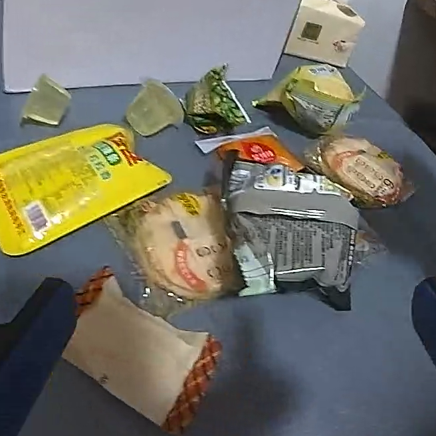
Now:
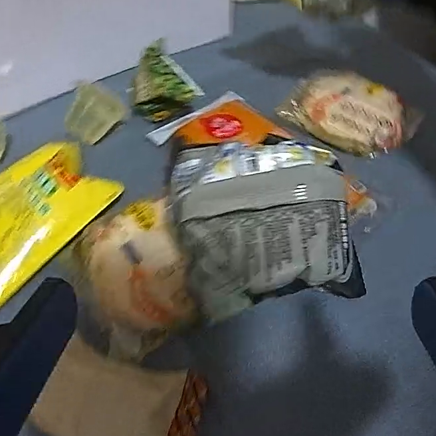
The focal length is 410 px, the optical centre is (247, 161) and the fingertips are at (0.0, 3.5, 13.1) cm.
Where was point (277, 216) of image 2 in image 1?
[306, 227]
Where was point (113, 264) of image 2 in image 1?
[162, 234]
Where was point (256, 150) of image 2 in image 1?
[299, 174]
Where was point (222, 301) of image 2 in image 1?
[254, 280]
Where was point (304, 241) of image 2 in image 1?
[323, 250]
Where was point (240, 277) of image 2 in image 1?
[271, 265]
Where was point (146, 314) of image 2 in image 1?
[184, 279]
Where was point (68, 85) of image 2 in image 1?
[137, 79]
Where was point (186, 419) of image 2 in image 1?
[201, 372]
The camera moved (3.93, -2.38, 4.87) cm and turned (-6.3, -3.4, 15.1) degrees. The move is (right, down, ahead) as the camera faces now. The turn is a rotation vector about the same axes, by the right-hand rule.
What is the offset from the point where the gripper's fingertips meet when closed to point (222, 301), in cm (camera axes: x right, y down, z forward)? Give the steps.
In image 1: (254, 280)
Lens distortion: small
Without the rotation = (254, 280) rotated by (6.3, 3.4, -15.1) degrees = (302, 224)
Parallax in x = 302 - 222 = 80 px
Pixels from centre = 302 - 247 = 55 px
Depth = (focal length * move right - pixels from centre * move ahead) / parallax = (410 * 3.93 - 55 * 4.87) / 80 = (1611.3 - 267.85) / 80 = 1343.45 / 80 = 16.8 cm
Right of the camera: about -1.1 cm
Down from the camera: about 6.0 cm
Offset = (right, down, depth) - fingertips = (-1.1, 6.0, 16.8) - (0.0, 3.5, 13.1) = (-1.1, 2.5, 3.7) cm
If I closed now, would that point be between the fingertips? no
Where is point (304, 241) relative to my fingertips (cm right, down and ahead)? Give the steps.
In image 1: (323, 250)
Lens distortion: small
Without the rotation = (323, 250) rotated by (6.3, 3.4, -15.1) degrees = (362, 179)
Parallax in y = 179 - 241 = -62 px
Pixels from centre = 179 - 161 = 18 px
Depth = (focal length * move down - pixels from centre * move ahead) / parallax = (410 * (-2.38) - 18 * 4.87) / (-62) = (-975.8 - 87.66) / (-62) = -1063.46 / (-62) = 17.2 cm
Right of the camera = (x - centre x) * depth / focal length = (304 - 247) * 17.2 / 410 = 2.4 cm
Down from the camera = (y - centre y) * depth / focal length = (241 - 161) * 17.2 / 410 = 3.4 cm
Offset = (right, down, depth) - fingertips = (2.4, 3.4, 17.2) - (0.0, 3.5, 13.1) = (2.4, -0.1, 4.1) cm
If I closed now, would that point be between the fingertips? no
